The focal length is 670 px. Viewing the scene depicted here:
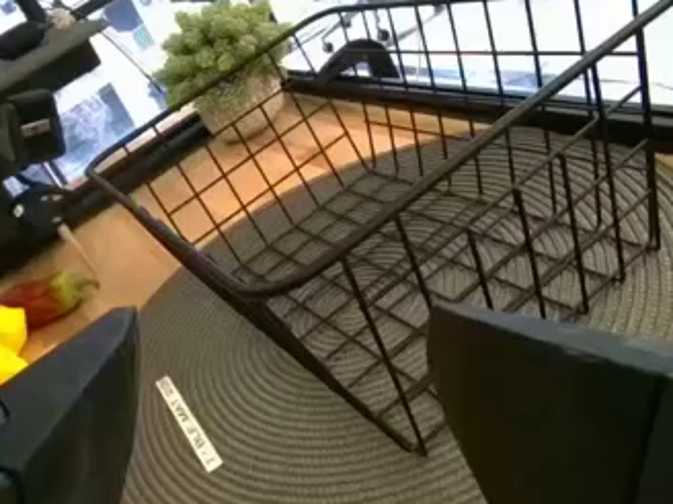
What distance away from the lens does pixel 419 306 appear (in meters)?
0.39

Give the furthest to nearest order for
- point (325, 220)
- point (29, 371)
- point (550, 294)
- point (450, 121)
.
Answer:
point (450, 121) → point (325, 220) → point (550, 294) → point (29, 371)

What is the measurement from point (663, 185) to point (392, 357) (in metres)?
0.18

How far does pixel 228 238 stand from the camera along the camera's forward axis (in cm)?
54.9

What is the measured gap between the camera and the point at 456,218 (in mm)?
446

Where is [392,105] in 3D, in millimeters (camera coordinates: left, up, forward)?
(-51, 139, 639)

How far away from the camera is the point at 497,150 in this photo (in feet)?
1.63

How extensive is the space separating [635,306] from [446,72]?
1.134 ft

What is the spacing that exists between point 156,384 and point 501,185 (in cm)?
26.0

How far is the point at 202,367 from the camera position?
0.42 m

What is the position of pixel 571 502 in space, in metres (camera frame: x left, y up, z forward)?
(-0.025, -0.027, 0.078)

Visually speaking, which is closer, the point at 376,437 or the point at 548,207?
the point at 376,437

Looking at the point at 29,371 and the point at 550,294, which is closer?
the point at 29,371

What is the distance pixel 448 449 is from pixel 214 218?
1.148 ft

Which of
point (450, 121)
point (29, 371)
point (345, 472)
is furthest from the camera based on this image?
point (450, 121)

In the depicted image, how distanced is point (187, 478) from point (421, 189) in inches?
7.77

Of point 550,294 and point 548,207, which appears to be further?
point 548,207

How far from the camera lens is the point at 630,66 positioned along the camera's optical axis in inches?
20.45

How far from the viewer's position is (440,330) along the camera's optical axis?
10.4 cm

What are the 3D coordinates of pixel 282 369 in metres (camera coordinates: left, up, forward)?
(0.033, -0.068, 0.390)

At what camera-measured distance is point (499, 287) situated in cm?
37.9

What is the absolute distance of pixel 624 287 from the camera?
0.34m

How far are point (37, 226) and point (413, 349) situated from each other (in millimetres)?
504
